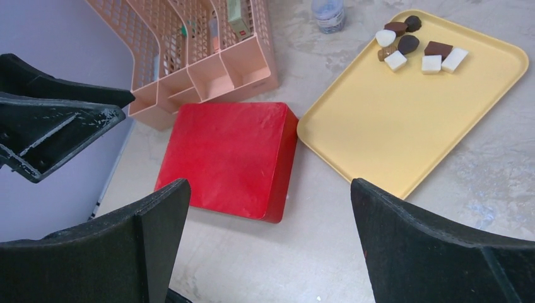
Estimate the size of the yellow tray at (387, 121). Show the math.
Actual size ≈ 30.5 cm
Edge pixels: (338, 172), (473, 30)
Size in the image = sqrt((473 - 338)^2 + (172 - 30)^2) = 196 px
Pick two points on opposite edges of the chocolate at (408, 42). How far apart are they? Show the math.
Actual size ≈ 3.4 cm
Edge pixels: (400, 51), (415, 36)
Size in the image = sqrt((415 - 400)^2 + (51 - 36)^2) = 21 px
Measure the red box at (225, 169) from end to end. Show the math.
Actual size ≈ 19.6 cm
Edge pixels: (217, 211), (238, 103)
Size in the image = sqrt((238 - 217)^2 + (211 - 103)^2) = 110 px
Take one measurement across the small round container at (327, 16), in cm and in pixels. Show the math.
Actual size ≈ 5.8 cm
Edge pixels: (314, 16), (345, 16)
Size in the image = 345 - 314 = 31 px
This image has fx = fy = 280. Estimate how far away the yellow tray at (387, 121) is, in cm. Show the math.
Distance = focal length * actual size / size in the image = 280 * 30.5 / 196 = 43.6 cm
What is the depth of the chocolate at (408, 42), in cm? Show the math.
Distance = focal length * actual size / size in the image = 280 * 3.4 / 21 = 45.3 cm
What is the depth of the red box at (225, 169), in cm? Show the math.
Distance = focal length * actual size / size in the image = 280 * 19.6 / 110 = 49.9 cm
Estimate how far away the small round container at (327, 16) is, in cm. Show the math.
Distance = focal length * actual size / size in the image = 280 * 5.8 / 31 = 52.4 cm
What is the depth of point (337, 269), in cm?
41.0
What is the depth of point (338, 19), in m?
0.519
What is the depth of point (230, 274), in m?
0.479
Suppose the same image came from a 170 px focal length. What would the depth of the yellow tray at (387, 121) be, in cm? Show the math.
Distance = focal length * actual size / size in the image = 170 * 30.5 / 196 = 26.5 cm
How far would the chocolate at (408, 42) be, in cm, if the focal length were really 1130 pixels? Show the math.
Distance = focal length * actual size / size in the image = 1130 * 3.4 / 21 = 183.0 cm
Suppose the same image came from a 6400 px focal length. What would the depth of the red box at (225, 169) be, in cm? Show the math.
Distance = focal length * actual size / size in the image = 6400 * 19.6 / 110 = 1140.4 cm
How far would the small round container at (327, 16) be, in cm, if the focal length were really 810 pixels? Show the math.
Distance = focal length * actual size / size in the image = 810 * 5.8 / 31 = 151.5 cm
